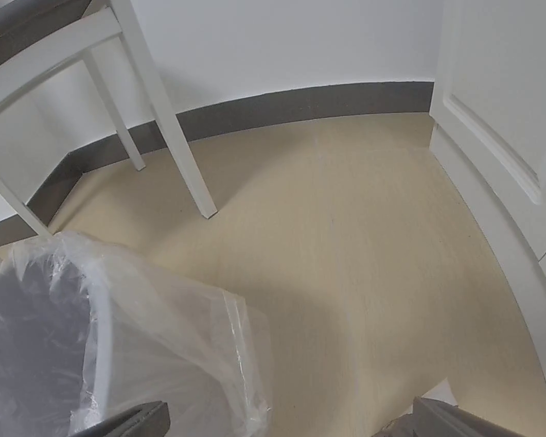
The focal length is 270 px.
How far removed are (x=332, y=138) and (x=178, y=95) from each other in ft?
1.432

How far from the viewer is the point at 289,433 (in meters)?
0.240

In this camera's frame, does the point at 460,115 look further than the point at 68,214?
No

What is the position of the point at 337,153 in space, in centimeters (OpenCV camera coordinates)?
(14.9, -15.5, 61.6)

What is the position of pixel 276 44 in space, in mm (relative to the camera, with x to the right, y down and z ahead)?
(4, -438, 625)

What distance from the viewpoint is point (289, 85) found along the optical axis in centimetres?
69.9

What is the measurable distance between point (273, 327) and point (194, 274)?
171 mm

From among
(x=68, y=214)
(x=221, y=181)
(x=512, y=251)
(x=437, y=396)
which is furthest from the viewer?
(x=68, y=214)

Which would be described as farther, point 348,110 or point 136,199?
point 348,110

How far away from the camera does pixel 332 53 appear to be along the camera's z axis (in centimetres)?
63.5

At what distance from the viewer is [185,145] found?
43.1 cm

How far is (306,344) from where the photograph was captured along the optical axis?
31.6cm

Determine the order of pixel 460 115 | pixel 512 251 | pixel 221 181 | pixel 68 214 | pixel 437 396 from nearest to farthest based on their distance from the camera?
pixel 437 396
pixel 512 251
pixel 460 115
pixel 221 181
pixel 68 214

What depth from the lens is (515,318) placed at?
0.273 metres

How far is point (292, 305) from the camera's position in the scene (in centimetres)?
36.2

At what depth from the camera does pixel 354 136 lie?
66.2 centimetres

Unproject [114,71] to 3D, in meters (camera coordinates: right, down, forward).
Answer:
(-0.433, -0.421, 0.650)

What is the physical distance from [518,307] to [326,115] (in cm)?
65.6

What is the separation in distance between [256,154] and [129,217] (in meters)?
0.342

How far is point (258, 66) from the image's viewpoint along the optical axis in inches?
26.24

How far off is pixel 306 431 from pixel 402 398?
0.392ft

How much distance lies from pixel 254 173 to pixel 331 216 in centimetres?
22.5

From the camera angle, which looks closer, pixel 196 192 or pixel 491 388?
pixel 491 388
